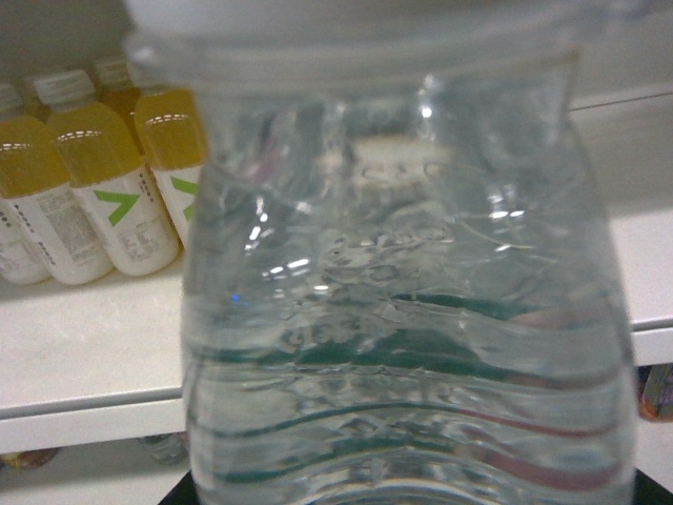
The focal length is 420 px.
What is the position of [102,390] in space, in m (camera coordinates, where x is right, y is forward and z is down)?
(-0.172, 0.299, 0.091)

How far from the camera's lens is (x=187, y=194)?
356mm

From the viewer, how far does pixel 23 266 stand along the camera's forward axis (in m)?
0.417

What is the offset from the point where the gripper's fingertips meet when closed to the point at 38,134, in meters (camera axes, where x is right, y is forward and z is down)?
(-0.267, 0.251, -0.132)

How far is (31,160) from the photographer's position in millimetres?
352

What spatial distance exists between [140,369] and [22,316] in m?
0.174

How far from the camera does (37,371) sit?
1.069ft

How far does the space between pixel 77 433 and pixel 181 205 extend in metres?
0.190

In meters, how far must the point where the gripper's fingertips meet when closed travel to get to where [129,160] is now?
0.345

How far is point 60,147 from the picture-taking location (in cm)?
34.0

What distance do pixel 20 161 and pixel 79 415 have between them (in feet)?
0.710

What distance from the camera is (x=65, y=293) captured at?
16.24 inches

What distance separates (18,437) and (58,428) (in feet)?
0.102

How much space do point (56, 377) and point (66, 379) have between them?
1.0cm

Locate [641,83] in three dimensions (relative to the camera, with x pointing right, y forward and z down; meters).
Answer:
(0.375, 0.527, -0.226)

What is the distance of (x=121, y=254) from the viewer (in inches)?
15.26

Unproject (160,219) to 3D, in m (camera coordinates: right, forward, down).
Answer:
(-0.172, 0.393, -0.041)

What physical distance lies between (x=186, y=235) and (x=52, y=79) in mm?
154

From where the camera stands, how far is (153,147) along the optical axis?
0.344 metres

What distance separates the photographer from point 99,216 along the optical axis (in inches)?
14.37
